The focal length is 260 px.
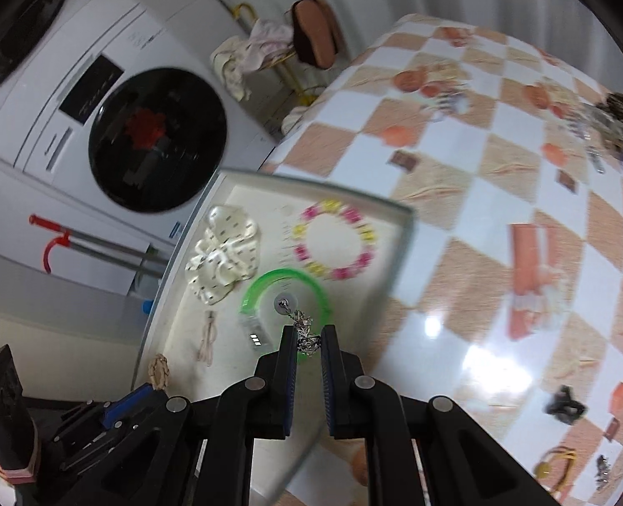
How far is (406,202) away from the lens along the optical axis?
0.207 m

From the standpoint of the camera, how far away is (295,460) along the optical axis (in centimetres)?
16.4

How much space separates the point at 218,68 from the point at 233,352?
2.775 ft

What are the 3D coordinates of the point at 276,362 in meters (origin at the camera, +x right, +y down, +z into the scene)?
(-0.014, 0.043, 0.094)

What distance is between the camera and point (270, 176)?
227 mm

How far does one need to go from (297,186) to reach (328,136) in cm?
8.4

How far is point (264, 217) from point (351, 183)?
0.300 ft

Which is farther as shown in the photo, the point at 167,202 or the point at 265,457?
the point at 167,202

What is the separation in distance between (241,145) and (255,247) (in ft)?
2.761

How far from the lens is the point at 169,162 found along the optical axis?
28.23 inches

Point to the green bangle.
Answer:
(284, 293)

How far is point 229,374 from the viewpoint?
0.211 meters

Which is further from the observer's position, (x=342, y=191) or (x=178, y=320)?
(x=178, y=320)

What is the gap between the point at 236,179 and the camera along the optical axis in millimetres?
270

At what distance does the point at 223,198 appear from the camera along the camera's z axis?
0.917 ft

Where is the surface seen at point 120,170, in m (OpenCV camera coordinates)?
(-0.572, -0.260, 0.585)

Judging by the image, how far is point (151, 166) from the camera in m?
0.670
